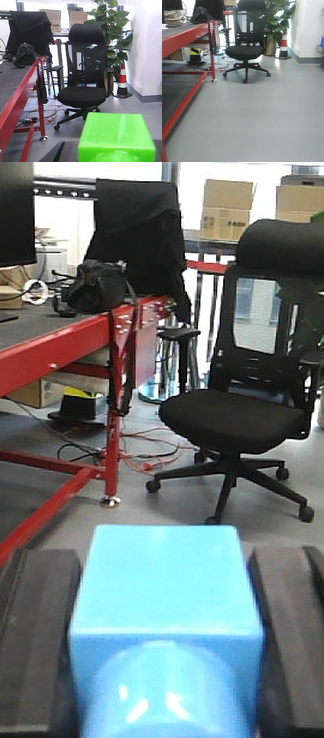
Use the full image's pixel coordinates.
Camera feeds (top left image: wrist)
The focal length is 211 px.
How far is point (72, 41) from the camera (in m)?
2.331
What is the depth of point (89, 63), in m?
2.402
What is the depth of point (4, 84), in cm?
122.9
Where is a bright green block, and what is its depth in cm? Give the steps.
Position in the image: (116, 142)
Opposite edges: (78, 159), (155, 159)
Apparent span = 155 - 78 = 77 px
Physical span ≈ 3.1 cm
Distance from the camera = focal length × physical span / apparent span = 211 × 3.1 / 77 = 8.5 cm
